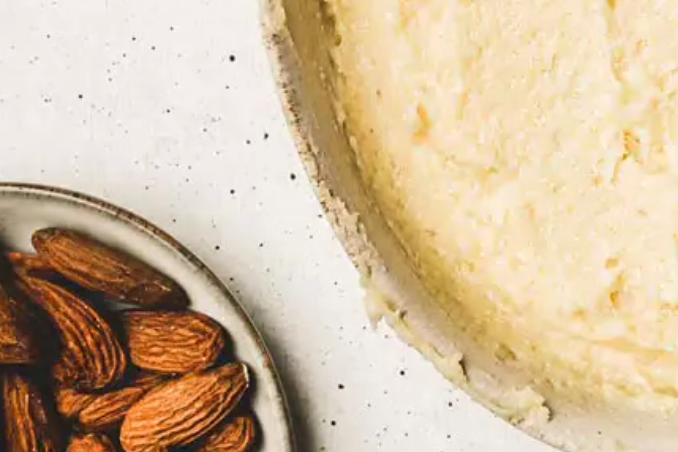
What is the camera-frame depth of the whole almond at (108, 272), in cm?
63.9
